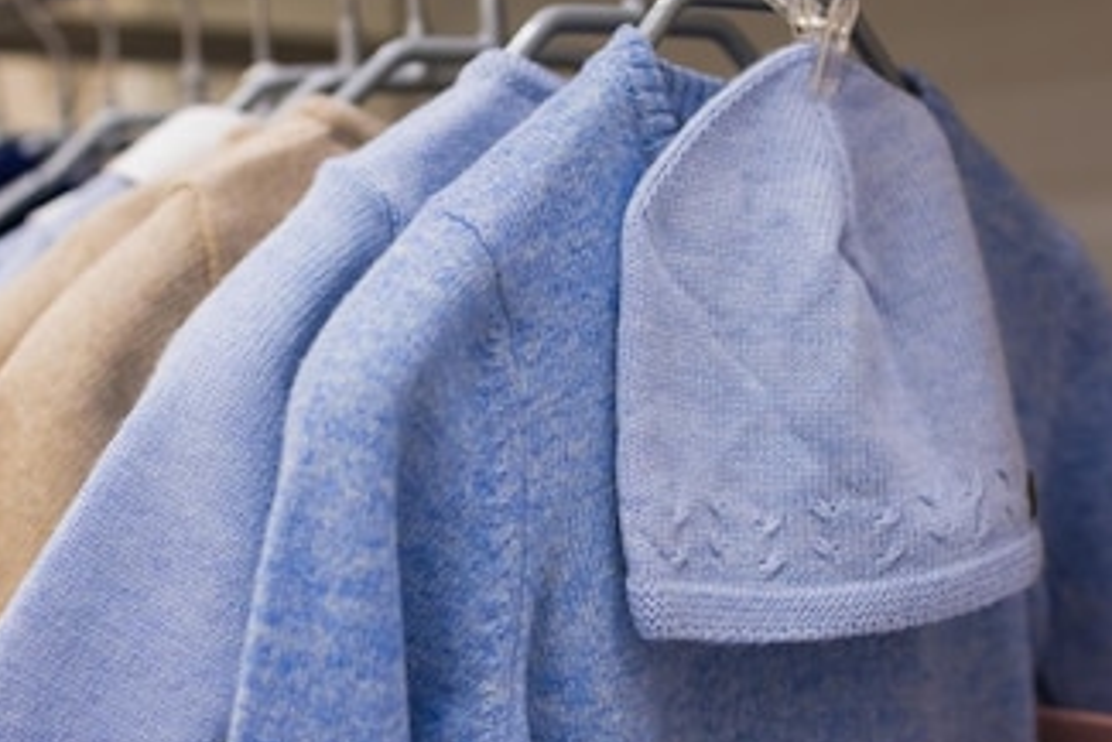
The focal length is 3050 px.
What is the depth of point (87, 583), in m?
0.759
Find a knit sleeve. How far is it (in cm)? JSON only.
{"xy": [1, 497], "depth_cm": 83.6}
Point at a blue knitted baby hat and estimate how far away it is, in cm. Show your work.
Pixel: (809, 374)
Opposite edges: (795, 46), (829, 634)
Apparent size = sqrt((829 - 795)^2 + (634 - 46)^2) = 589 px
Physical size: about 15.0 cm
Depth = focal length * physical size / apparent size = 3050 * 15.0 / 589 = 77.7 cm
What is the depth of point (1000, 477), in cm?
78.8
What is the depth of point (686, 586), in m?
0.756
